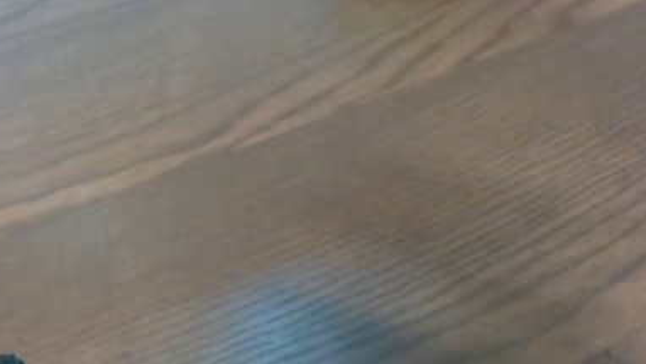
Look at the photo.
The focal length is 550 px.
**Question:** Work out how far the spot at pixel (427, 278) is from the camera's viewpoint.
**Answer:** 24.4 cm.

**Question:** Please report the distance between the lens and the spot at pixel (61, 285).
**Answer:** 27.0 cm.

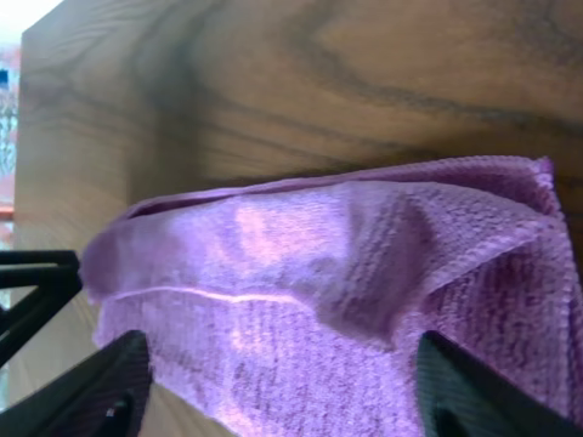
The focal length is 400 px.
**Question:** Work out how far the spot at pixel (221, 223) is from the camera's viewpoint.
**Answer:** 19.4 cm.

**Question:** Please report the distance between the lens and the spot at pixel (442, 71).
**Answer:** 13.0 cm.

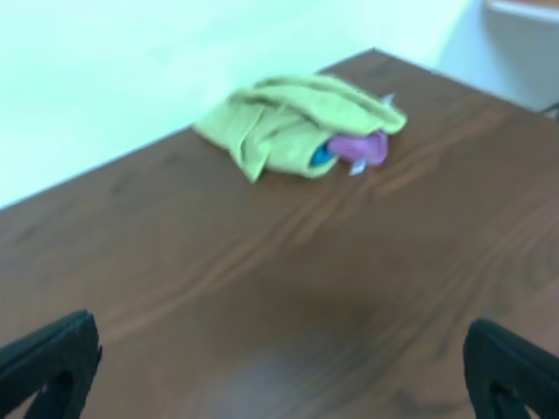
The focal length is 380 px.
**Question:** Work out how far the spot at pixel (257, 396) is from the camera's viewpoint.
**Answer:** 31.2 cm.

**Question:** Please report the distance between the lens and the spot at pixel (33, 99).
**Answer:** 55.7 cm.

